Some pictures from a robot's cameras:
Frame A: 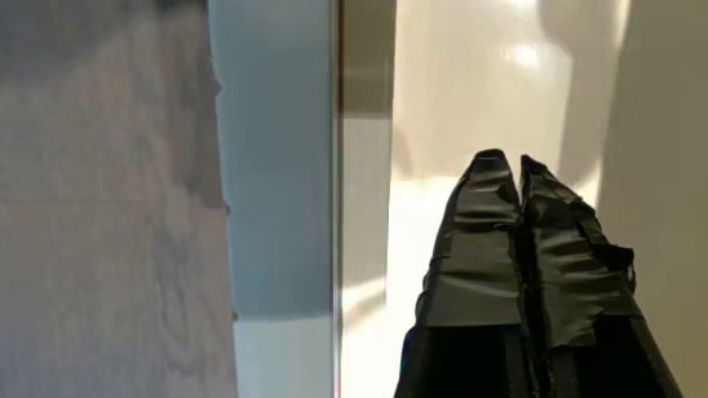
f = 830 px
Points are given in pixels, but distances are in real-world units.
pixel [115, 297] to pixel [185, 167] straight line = 123mm.
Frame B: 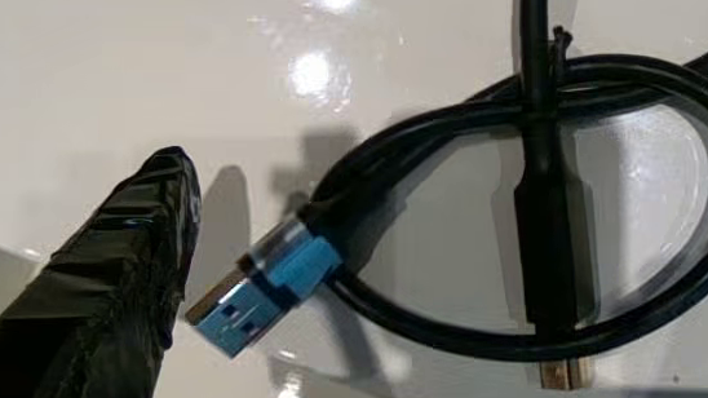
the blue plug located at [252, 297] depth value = 131mm.
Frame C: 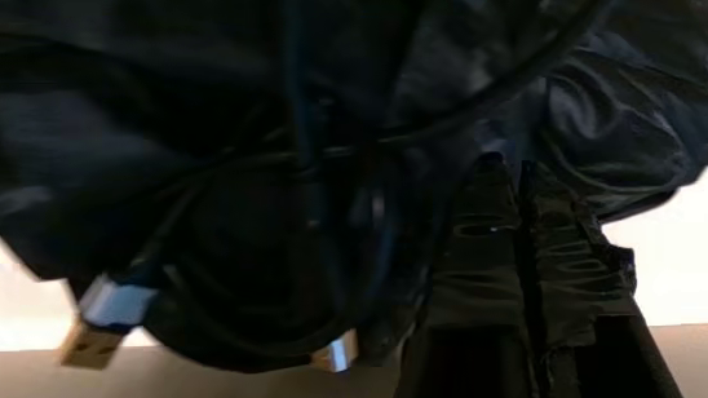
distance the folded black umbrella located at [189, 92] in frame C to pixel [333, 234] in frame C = 40mm.
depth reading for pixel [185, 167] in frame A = 588mm.
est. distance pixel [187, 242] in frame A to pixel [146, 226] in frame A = 31mm.
